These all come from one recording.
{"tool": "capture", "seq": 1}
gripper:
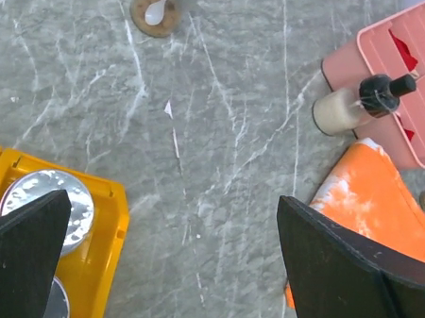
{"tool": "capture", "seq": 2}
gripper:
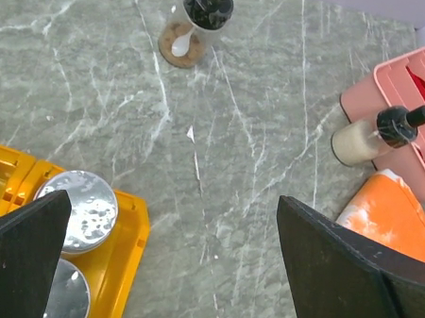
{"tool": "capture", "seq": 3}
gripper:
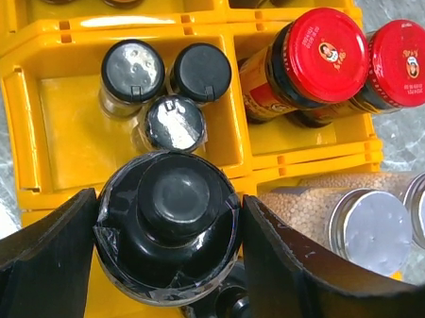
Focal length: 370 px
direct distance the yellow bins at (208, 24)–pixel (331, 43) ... 9 cm
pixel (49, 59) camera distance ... 27 cm
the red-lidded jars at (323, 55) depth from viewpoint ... 25 cm
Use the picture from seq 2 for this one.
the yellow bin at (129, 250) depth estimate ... 34 cm
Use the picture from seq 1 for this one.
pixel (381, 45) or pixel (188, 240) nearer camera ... pixel (188, 240)
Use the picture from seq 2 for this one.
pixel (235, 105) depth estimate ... 54 cm
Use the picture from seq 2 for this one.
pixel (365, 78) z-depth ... 60 cm
